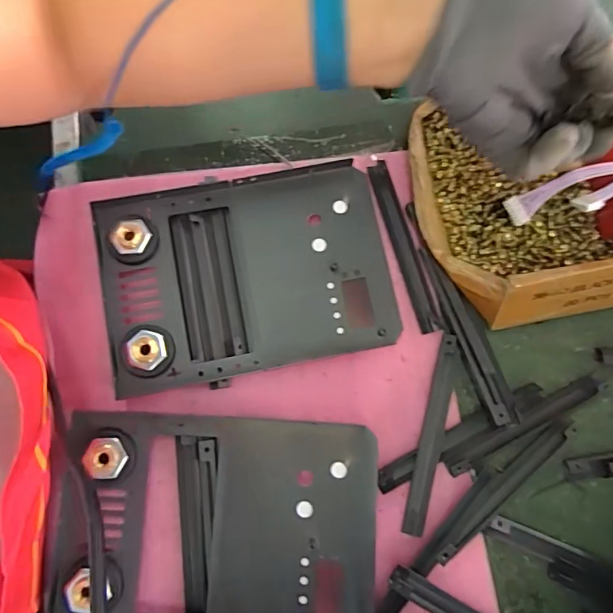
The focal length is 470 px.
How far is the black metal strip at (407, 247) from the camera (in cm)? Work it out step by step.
Endpoints: (375, 165), (433, 332)
Physical size ~ 14.6 cm
Apparent size = sqrt((433 - 375)**2 + (332 - 165)**2) = 177 px
Distance = focal length * physical size / apparent size = 470 * 14.6 / 177 = 38.8 cm
